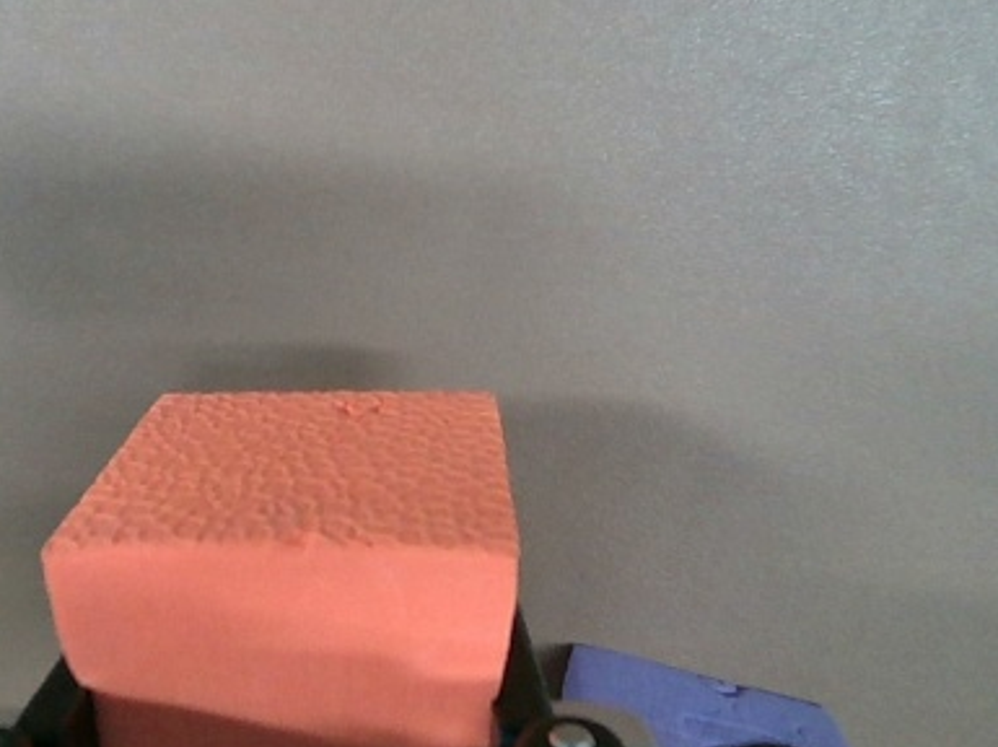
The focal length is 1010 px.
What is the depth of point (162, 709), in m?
0.124
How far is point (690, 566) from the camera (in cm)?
22.4
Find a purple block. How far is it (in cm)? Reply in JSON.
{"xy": [696, 717], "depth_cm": 21.1}
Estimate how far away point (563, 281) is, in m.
0.219
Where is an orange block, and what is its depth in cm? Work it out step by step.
Position in the image: (281, 577)
Endpoints: (63, 647), (506, 647)
Span in pixels = 506 − 63 = 443 px
True span ≈ 5.4 cm
Distance from the camera = focal length × true span ÷ span in pixels = 1010 × 5.4 ÷ 443 = 12.3 cm
